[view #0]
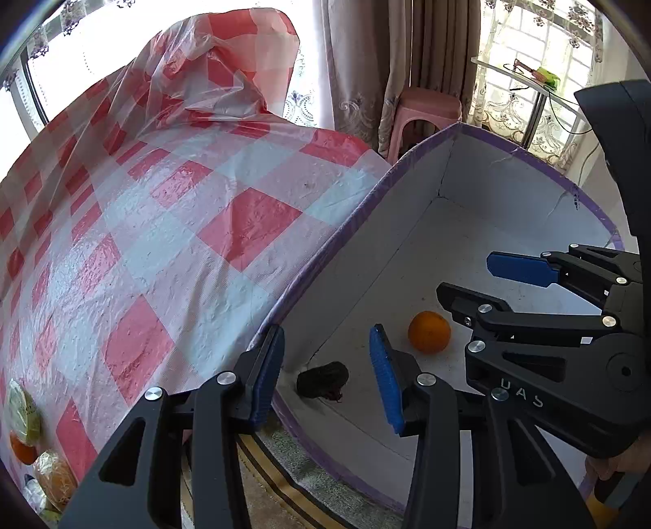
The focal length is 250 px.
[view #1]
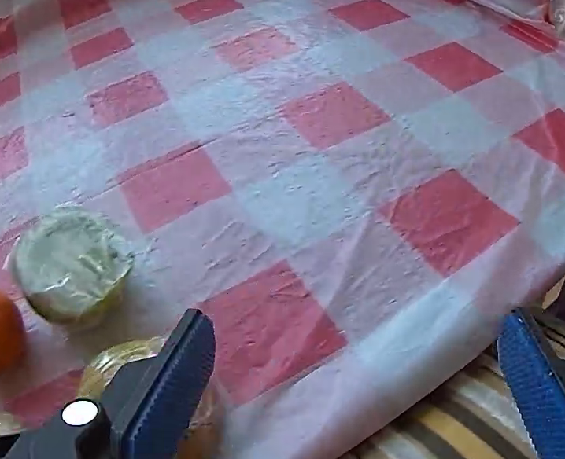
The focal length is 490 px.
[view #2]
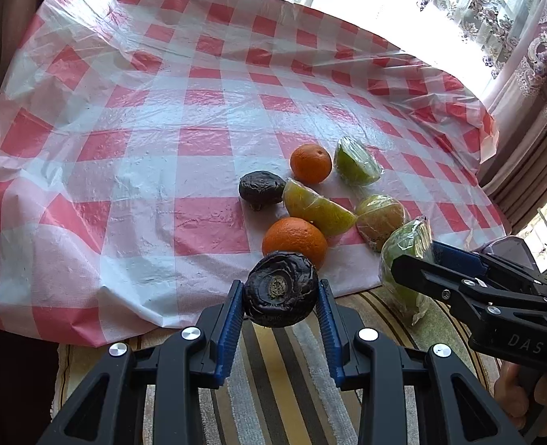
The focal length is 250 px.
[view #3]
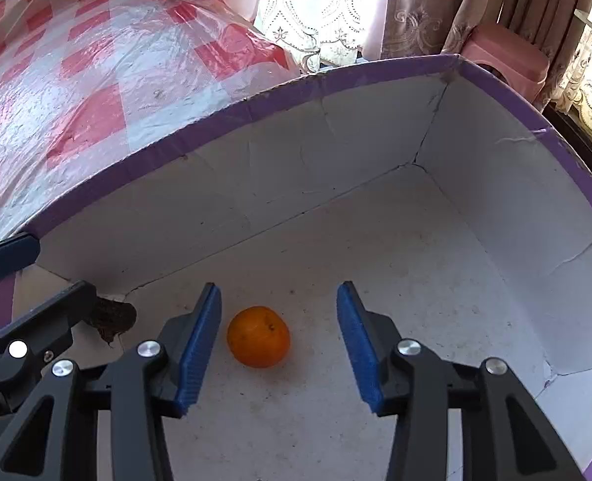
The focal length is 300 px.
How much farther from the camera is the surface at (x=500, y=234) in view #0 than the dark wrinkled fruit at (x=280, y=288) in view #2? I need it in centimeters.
16.0 cm
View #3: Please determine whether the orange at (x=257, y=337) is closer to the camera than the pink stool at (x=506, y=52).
yes
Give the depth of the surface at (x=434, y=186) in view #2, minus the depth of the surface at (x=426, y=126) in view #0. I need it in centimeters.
-86.4 cm
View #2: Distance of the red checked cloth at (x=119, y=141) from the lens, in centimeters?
21.8 cm
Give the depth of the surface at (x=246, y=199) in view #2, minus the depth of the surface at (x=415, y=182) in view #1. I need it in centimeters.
-6.9 cm
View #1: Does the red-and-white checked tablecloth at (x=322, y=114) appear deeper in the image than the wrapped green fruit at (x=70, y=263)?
yes
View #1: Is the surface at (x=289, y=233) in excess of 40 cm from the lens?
no
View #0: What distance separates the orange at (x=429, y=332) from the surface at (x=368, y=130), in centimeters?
103.1 cm
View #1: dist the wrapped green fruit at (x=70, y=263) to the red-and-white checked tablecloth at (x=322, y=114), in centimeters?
18.4 cm
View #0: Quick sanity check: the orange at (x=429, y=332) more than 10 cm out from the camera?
yes
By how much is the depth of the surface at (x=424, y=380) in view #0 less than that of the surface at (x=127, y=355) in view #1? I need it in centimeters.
10.5 cm
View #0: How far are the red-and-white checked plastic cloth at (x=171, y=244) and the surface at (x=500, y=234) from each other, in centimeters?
36.2 cm
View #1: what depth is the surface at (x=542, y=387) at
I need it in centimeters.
7.8 cm
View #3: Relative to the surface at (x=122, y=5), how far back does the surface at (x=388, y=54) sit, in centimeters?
62.9 cm
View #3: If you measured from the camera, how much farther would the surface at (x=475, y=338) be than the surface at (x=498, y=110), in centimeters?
3.8 cm
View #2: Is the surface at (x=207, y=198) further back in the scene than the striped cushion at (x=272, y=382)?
yes
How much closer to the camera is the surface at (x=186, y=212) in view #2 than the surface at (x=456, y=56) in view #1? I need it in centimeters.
15.7 cm
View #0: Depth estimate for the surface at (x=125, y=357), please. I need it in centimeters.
11.2 cm
